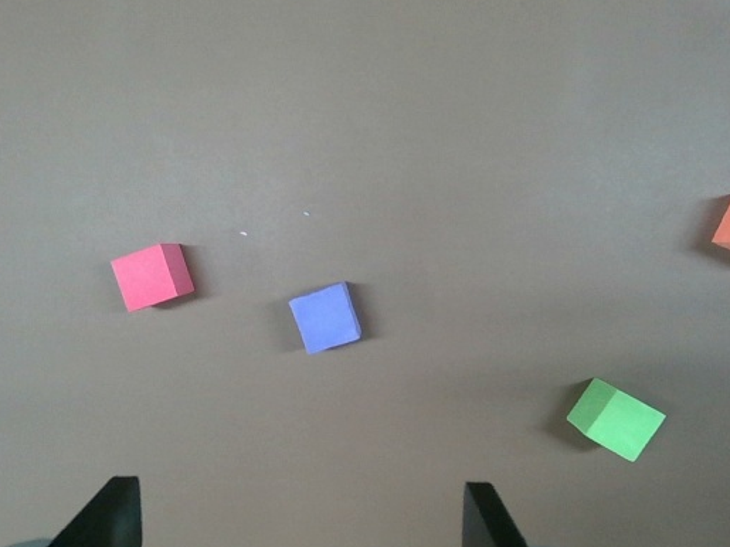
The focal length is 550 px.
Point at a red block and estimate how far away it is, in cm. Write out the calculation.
Location: (152, 277)
Edge pixels: (119, 287), (185, 265)
Size in pixels = sqrt((185 - 119)**2 + (287 - 265)**2) = 70 px
Physical size ~ 7.5 cm
Depth = focal length * physical size / size in pixels = 550 * 7.5 / 70 = 58.9 cm
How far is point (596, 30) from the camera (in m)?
0.598
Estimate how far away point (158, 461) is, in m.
0.679
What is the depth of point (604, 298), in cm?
62.4
